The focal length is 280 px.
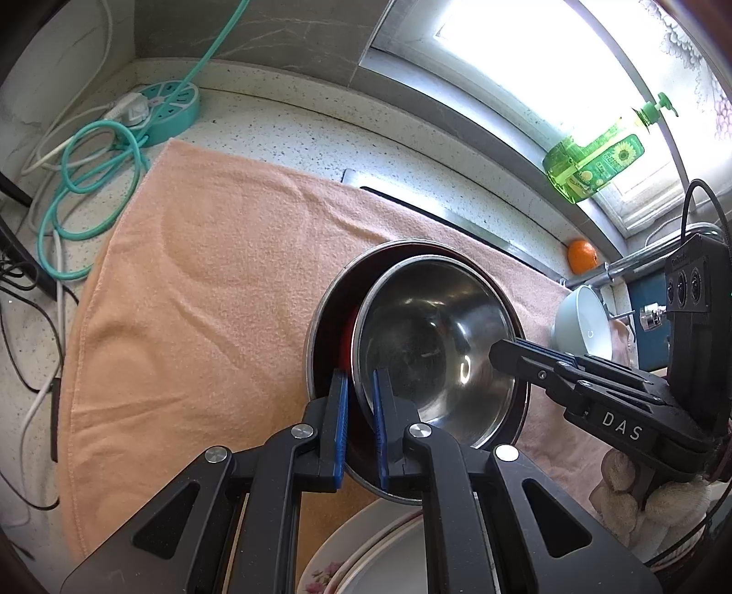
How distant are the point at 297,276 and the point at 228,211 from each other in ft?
0.257

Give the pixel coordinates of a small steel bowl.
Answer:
[435, 352]

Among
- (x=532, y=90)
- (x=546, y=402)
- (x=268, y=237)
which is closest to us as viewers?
(x=268, y=237)

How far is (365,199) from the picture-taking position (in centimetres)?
24.6

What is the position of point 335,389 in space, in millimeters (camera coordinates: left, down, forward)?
(10, 33, 103)

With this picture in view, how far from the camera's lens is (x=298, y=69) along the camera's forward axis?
265mm

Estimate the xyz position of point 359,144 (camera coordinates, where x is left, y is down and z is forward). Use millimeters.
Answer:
(1, -206, 323)

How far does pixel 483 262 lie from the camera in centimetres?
28.1

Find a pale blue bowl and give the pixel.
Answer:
[583,320]

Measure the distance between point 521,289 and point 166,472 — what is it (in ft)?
1.250

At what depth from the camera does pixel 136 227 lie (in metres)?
0.157

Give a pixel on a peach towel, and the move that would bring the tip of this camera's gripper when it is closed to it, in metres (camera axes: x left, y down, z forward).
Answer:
(206, 274), offset (0.107, -0.055, 0.044)

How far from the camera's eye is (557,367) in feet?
0.395

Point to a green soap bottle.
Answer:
(595, 160)

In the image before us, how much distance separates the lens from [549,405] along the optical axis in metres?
0.254

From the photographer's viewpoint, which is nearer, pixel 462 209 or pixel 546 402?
pixel 546 402

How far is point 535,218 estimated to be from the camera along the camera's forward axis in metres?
0.423

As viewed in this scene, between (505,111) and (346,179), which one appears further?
(505,111)

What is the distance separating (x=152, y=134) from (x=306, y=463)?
1.132ft

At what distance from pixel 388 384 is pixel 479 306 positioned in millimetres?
93

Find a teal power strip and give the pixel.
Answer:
(174, 104)

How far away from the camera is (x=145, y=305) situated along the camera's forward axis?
149mm

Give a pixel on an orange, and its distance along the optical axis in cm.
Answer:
(582, 257), 40.7 cm
